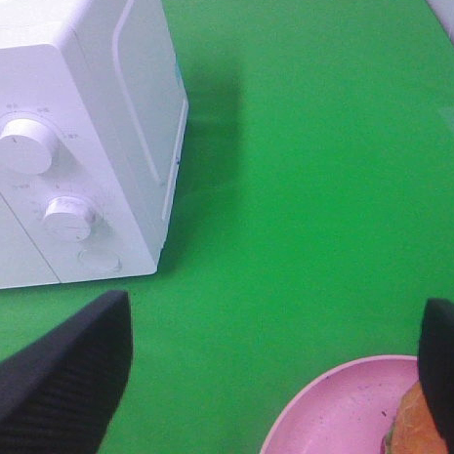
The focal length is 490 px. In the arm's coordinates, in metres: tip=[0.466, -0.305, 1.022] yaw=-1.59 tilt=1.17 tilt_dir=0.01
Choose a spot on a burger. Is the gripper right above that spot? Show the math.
Burger: at (411, 431)
Where the gripper would land: below the image
Error right in the image ≈ 0.063 m
Error up in the image ≈ 0.041 m
Image right, in the arm's axes = (cos(yaw), sin(yaw)) = (cos(-1.59), sin(-1.59)) = (-0.019, -1.000)
Image up, in the arm's axes = (-sin(yaw), cos(yaw)) = (1.000, -0.019)
Move = error right × image right + error up × image up = 0.063 × (-0.019, -1.000) + 0.041 × (1.000, -0.019) = (0.040, -0.064) m
Target = tip + move = (0.466, -0.305) + (0.040, -0.064) = (0.506, -0.369) m
Length of the move = √(0.040² + (-0.064)²) = 0.075 m
Lined up (within 0.02 m)? 0.075 ≥ 0.02, so no
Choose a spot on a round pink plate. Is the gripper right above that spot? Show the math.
Round pink plate: at (337, 414)
Where the gripper would land: below the image
Error right in the image ≈ 0.029 m
Error up in the image ≈ 0.087 m
Image right, in the arm's axes = (cos(yaw), sin(yaw)) = (cos(-1.59), sin(-1.59)) = (-0.019, -1.000)
Image up, in the arm's axes = (-sin(yaw), cos(yaw)) = (1.000, -0.019)
Move = error right × image right + error up × image up = 0.029 × (-0.019, -1.000) + 0.087 × (1.000, -0.019) = (0.086, -0.031) m
Target = tip + move = (0.466, -0.305) + (0.086, -0.031) = (0.552, -0.336) m
Length of the move = √(0.086² + (-0.031)²) = 0.091 m
Lined up (within 0.02 m)? 0.091 ≥ 0.02, so no
